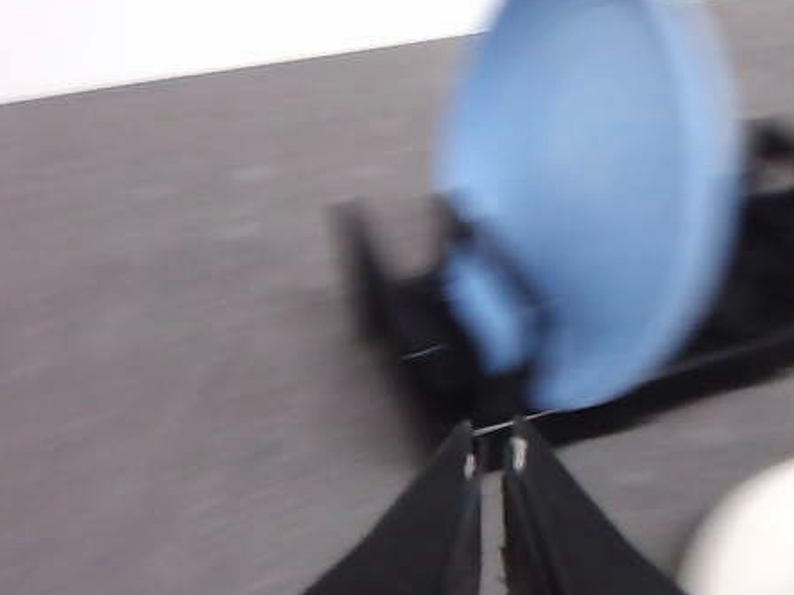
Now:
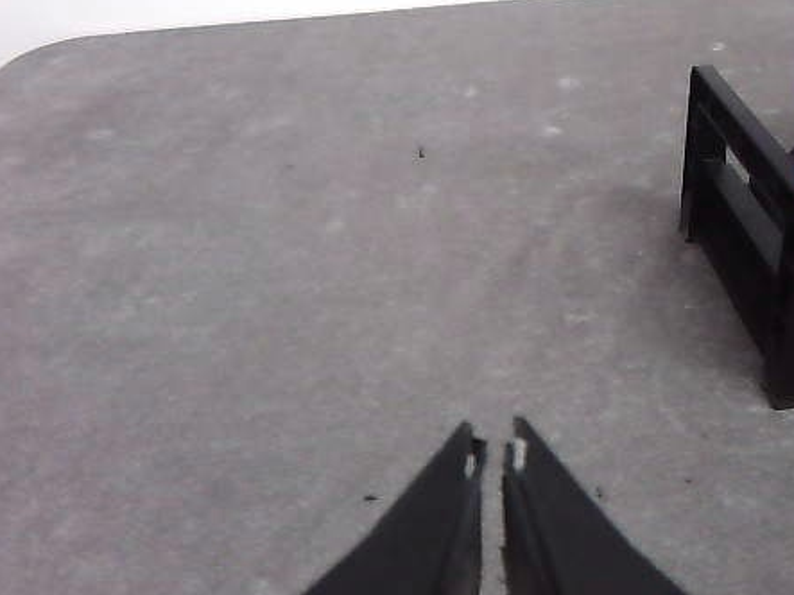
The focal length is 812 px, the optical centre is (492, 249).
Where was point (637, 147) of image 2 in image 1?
[321, 243]
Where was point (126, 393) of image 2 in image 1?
out of view
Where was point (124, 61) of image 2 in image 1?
out of view
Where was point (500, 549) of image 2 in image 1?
on the gripper
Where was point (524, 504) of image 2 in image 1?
on the gripper
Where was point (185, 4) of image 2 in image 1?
out of view
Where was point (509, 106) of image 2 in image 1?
[199, 207]
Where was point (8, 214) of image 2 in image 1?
out of view
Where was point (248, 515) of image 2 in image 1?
out of view
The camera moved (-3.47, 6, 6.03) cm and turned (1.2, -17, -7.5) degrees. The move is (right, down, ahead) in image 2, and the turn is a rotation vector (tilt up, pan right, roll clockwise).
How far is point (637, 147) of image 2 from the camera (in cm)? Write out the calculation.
Match in image 1: (321, 243)
Lens distortion: small
With the camera's turn undone = (321, 243) rotated by (-1.2, 17, 7.5) degrees = (565, 254)
Parallax in y = 254 - 147 = 107 px
Pixels from centre = 254 - 249 = 5 px
Depth = (focal length * move down - pixels from centre * move ahead) / parallax = (812 * 6 - 5 * 6.03) / 107 = (4872 - 30.15) / 107 = 4841.85 / 107 = 45.3 cm
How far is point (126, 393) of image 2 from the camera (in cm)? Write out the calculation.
Match in image 1: out of view, so can't triangulate
Depth: about 31.8 cm
